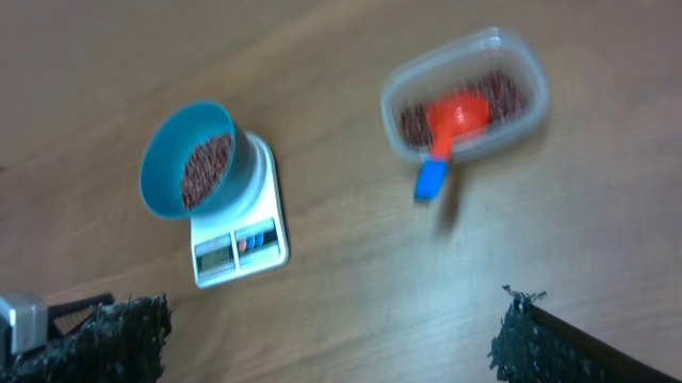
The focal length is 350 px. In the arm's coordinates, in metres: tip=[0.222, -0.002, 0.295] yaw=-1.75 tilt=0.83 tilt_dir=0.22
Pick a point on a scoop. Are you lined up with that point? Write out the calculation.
Scoop: at (458, 115)
Where the gripper would land if lowered vertically: (453, 308)
Error right in the image: about 0.029 m
Error up in the image: about 0.195 m
Image right, in the arm's axes = (cos(yaw), sin(yaw)) = (cos(-1.75), sin(-1.75)) = (-0.178, -0.984)
Image up, in the arm's axes = (-sin(yaw), cos(yaw)) = (0.984, -0.178)
Move = error right * image right + error up * image up = 0.029 * (-0.178, -0.984) + 0.195 * (0.984, -0.178) = (0.187, -0.063) m
Target = tip + move = (0.222, -0.002) + (0.187, -0.063) = (0.409, -0.065) m
Distance to move = sqrt(0.187^2 + (-0.063)^2) = 0.197 m
Lined up (within 0.02 m)? 0.197 >= 0.02, so no
